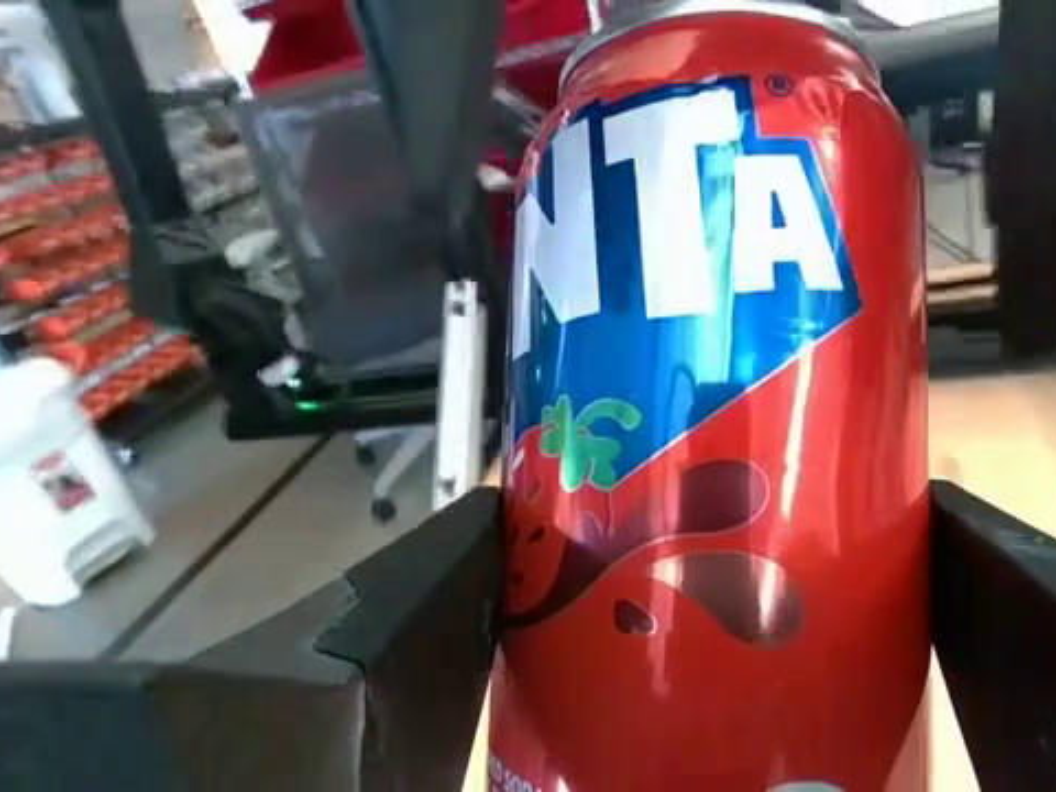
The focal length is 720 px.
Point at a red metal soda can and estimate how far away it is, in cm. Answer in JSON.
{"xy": [711, 667], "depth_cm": 7.8}
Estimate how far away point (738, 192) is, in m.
0.084
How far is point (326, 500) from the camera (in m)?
2.095
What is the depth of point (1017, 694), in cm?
7.1
